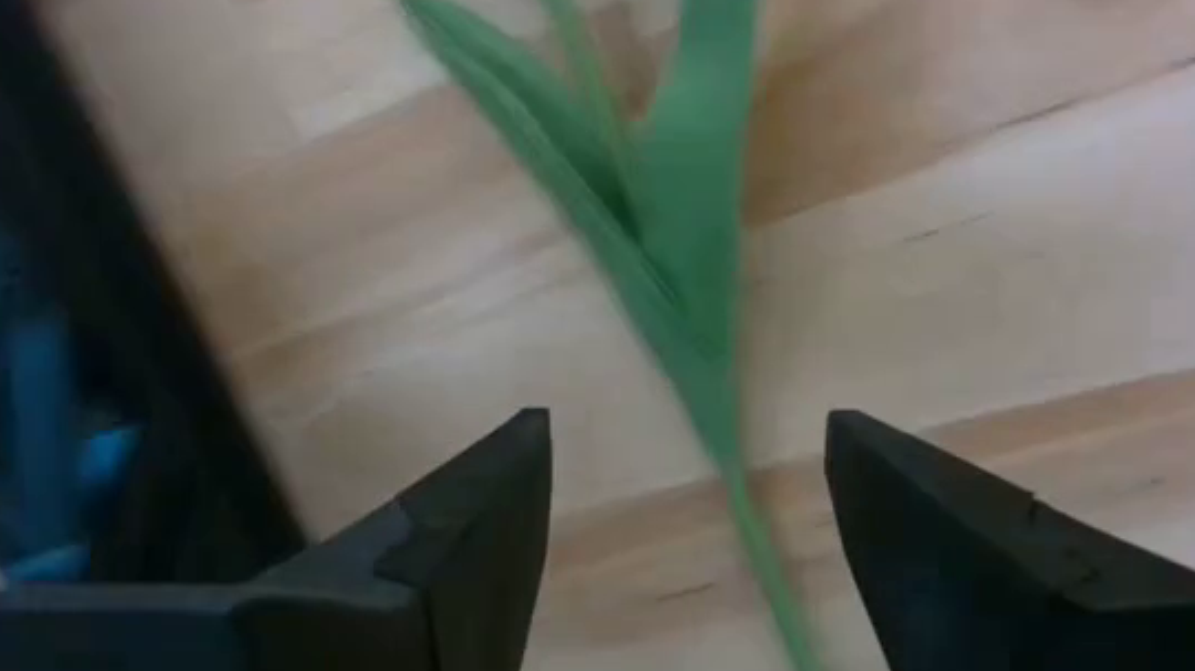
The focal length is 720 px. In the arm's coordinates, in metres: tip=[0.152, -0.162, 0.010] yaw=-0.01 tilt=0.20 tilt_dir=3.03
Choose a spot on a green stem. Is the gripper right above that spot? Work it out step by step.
Green stem: at (677, 219)
Spot straight below the gripper: (706, 384)
Gap right in the image ~ -0.005 m
Gap up in the image ~ 0.029 m
Image right, in the arm's axes = (cos(yaw), sin(yaw)) = (cos(-0.01), sin(-0.01)) = (1.000, -0.010)
Image up, in the arm's axes = (-sin(yaw), cos(yaw)) = (0.010, 1.000)
Move = gap right * image right + gap up * image up = -0.005 * (1.000, -0.010) + 0.029 * (0.010, 1.000) = (-0.005, 0.029) m
Target = tip + move = (0.152, -0.162) + (-0.005, 0.029) = (0.147, -0.133) m
Length of the move = sqrt((-0.005)**2 + 0.029**2) = 0.029 m
Lined up (within 0.02 m)? 0.029 >= 0.02, so no
